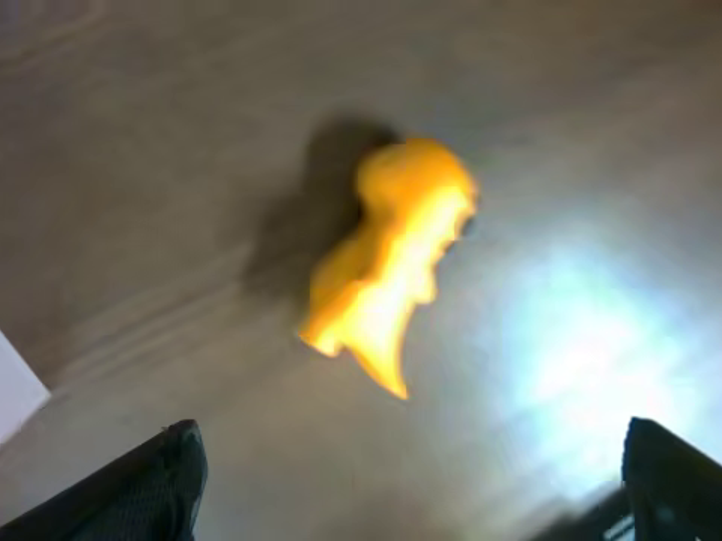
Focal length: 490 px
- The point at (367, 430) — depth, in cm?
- Somewhere near 35.1cm.
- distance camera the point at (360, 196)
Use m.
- Approximately 0.309m.
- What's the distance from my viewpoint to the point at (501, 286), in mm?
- 348mm.
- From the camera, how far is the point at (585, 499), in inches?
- Its depth is about 15.7in.
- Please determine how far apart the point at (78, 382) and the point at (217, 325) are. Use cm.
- About 8.8cm apart.
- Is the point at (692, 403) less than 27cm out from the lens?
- no
